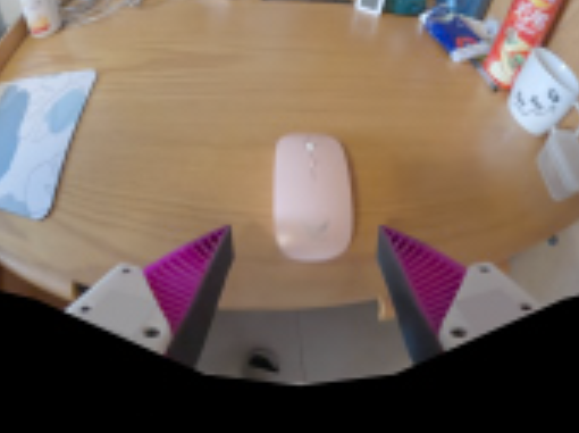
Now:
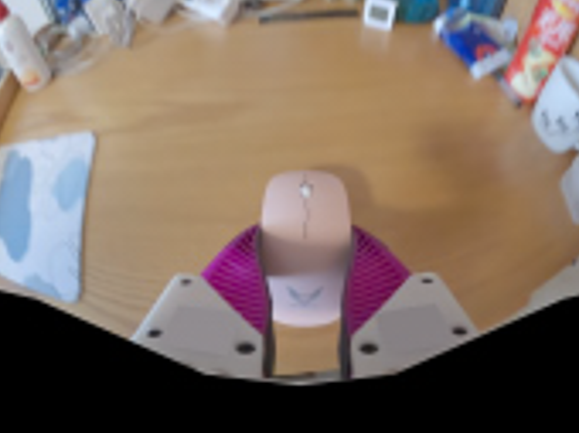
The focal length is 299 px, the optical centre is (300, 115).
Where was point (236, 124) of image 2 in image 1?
[231, 71]
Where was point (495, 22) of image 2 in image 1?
[478, 22]
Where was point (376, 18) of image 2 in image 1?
[367, 5]
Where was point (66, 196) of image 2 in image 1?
[59, 121]
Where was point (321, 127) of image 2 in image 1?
[308, 81]
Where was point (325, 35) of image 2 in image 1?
[319, 14]
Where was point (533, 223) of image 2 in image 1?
[508, 189]
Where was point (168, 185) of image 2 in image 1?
[160, 114]
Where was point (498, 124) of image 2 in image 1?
[474, 101]
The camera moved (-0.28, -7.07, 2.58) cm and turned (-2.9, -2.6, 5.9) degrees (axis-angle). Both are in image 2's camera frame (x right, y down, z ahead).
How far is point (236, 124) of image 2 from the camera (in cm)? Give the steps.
Match in image 1: (231, 71)
Lens distortion: small
Without the rotation = (231, 71) rotated by (2.9, 2.6, -5.9) degrees = (240, 63)
Disparity in y = 63 − 124 = -61 px
Pixels from centre = 63 − 115 = -52 px
Depth = (focal length × move down − pixels from centre × move ahead) / disparity = (299 × (-7.07) − (-52) × 2.58) / (-61) = (-2113.93 − (-134.16)) / (-61) = -1979.77 / (-61) = 32.5 cm
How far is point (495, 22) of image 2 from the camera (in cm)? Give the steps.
Match in image 1: (478, 22)
Lens distortion: too large to triangulate
Depth by eye ≈ 41.7 cm
